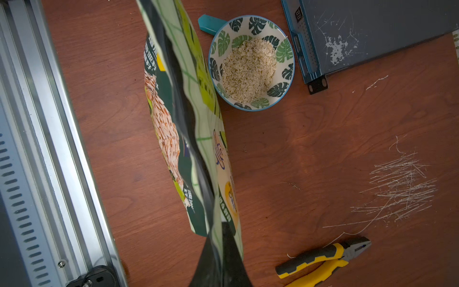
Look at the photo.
How far am I from the breakfast bowl at pixel (247, 27), measured at the fingertips?
(1) 9.9 inches
(2) 4.9 inches
(1)
In this picture, how far from the camera is the teal handle at pixel (211, 24)?
(1) 17.4 inches
(2) 10.3 inches
(2)
How far should you strafe to line up with the teal handle at pixel (211, 24)?
0.8 inches left
